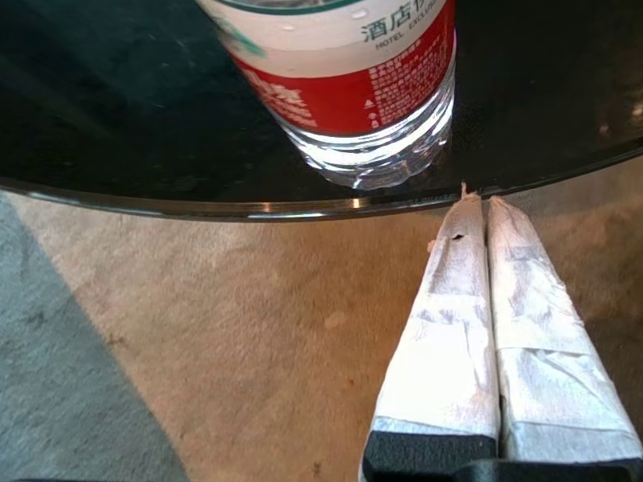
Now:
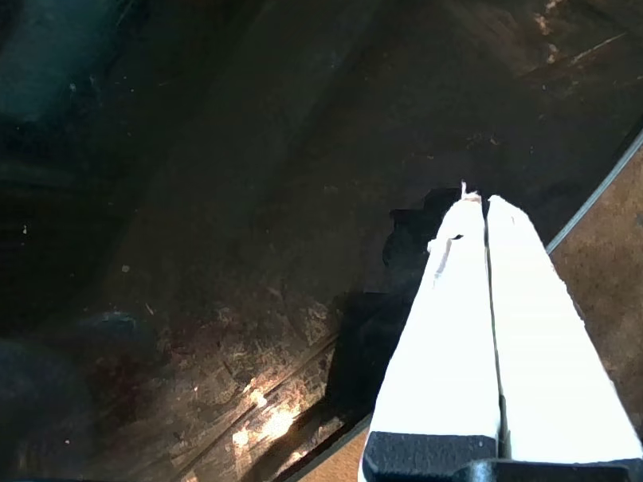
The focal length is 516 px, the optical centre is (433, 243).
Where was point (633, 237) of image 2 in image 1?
out of view
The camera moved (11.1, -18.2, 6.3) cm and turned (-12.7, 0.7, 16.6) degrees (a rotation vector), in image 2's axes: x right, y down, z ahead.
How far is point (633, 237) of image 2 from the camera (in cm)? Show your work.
In image 1: out of view, so can't triangulate
Estimated depth: about 57.4 cm
